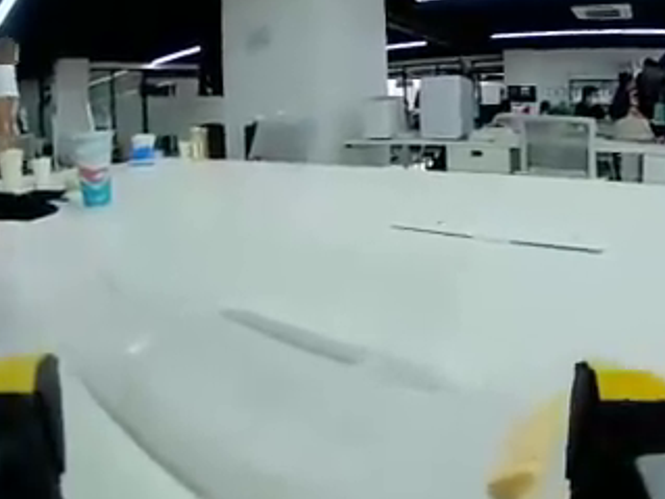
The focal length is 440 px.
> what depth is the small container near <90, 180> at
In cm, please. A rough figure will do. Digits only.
83
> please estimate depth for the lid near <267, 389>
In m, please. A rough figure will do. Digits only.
0.26
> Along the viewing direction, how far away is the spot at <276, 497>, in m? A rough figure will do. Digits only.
0.18
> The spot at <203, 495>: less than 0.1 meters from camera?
no
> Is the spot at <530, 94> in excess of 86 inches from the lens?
yes
